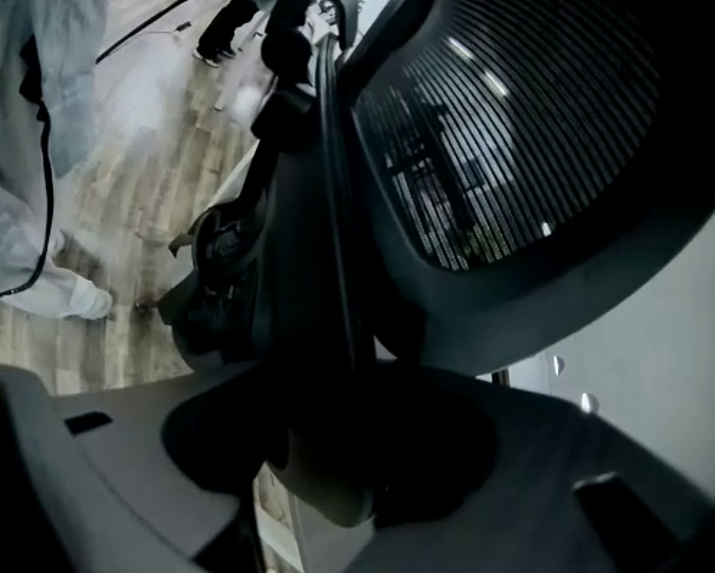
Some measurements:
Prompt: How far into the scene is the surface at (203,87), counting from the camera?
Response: about 865 millimetres

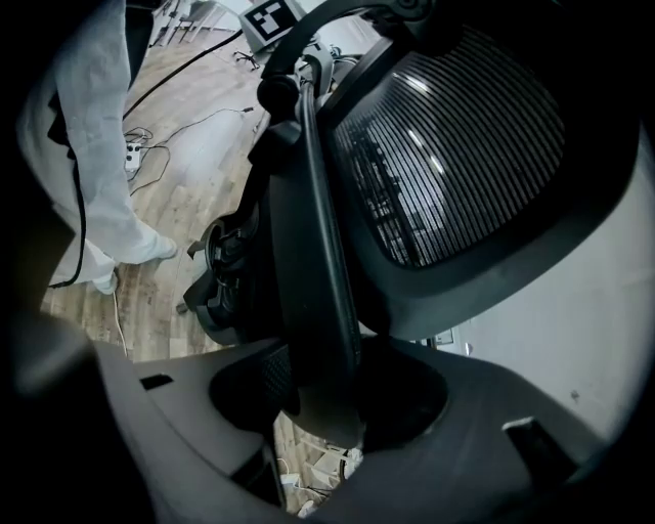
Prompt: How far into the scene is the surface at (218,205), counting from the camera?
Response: about 948 millimetres

